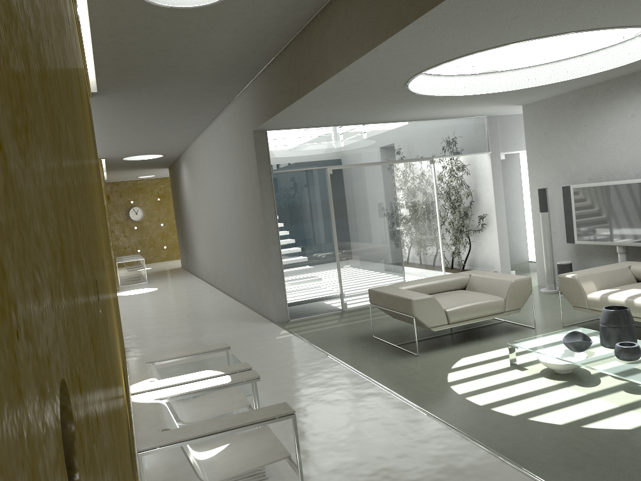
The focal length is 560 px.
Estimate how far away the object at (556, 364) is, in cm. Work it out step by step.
Edges: (537, 355), (576, 367)
Real size: about 34.3 cm
Size in pixels = sqrt((576 - 537)^2 + (367 - 355)^2) = 41 px
Depth = focal length * real size / size in pixels = 560 * 34.3 / 41 = 468.5 cm
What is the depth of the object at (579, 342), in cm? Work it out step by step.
Edges: (569, 332), (586, 349)
Real size: about 19.7 cm
Size in pixels = sqrt((586 - 569)^2 + (349 - 332)^2) = 24 px
Depth = focal length * real size / size in pixels = 560 * 19.7 / 24 = 459.7 cm
